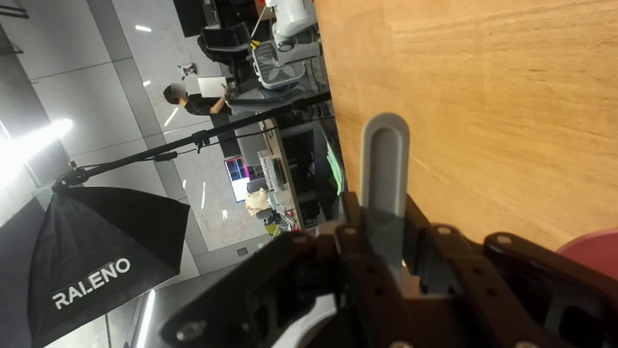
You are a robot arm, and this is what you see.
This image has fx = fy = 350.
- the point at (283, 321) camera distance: 0.112 m
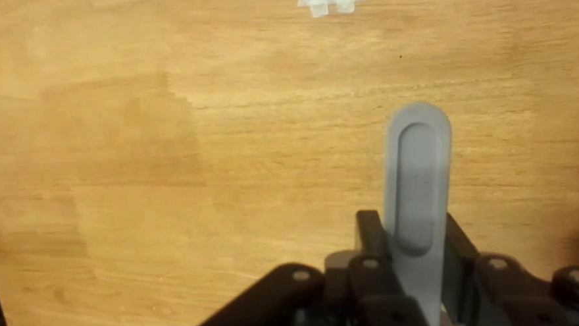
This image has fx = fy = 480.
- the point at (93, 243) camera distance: 0.485 m
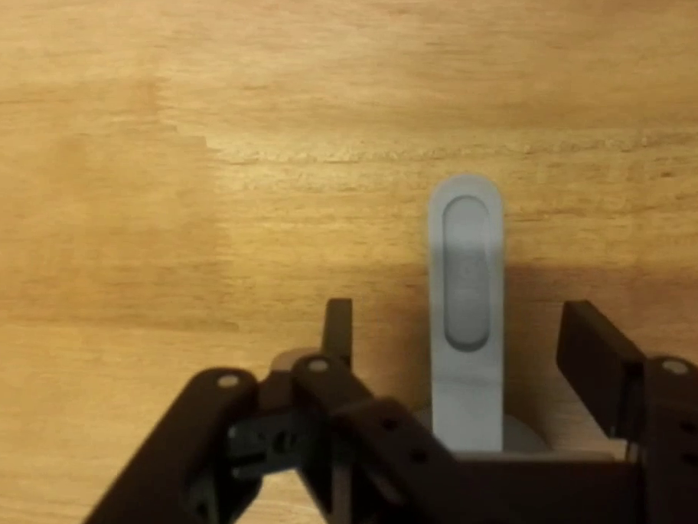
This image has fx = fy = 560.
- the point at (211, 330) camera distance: 0.227 m
